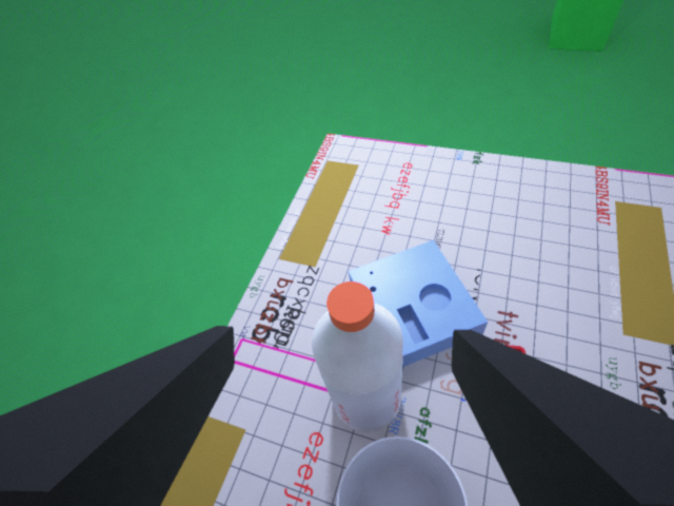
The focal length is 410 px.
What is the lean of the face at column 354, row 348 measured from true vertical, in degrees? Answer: 29
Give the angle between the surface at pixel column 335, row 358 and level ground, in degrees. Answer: 61
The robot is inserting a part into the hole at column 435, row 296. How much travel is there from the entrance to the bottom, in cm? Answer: 1.0
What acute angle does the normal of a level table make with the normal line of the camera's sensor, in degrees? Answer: 37
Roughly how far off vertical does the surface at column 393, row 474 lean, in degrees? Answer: 90
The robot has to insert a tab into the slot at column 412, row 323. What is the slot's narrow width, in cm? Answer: 1.6
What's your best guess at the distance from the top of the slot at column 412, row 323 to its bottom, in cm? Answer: 1.5
